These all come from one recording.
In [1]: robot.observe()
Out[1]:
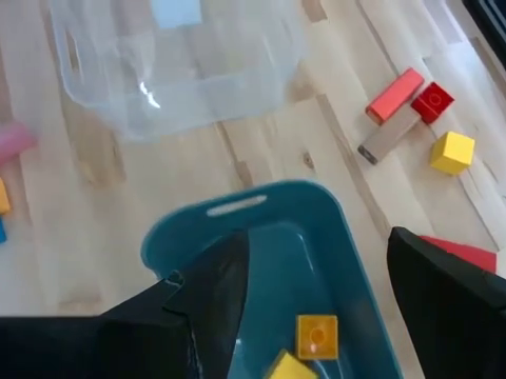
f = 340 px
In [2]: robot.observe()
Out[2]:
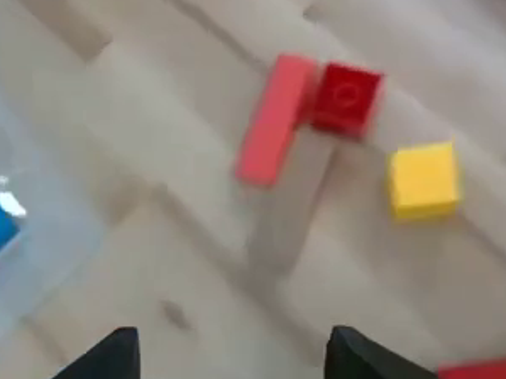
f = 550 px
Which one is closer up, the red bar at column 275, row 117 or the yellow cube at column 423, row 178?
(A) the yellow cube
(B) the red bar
(A) the yellow cube
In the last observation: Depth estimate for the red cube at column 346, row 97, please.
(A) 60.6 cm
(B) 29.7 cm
(B) 29.7 cm
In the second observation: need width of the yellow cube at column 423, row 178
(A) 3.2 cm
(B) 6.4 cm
(A) 3.2 cm
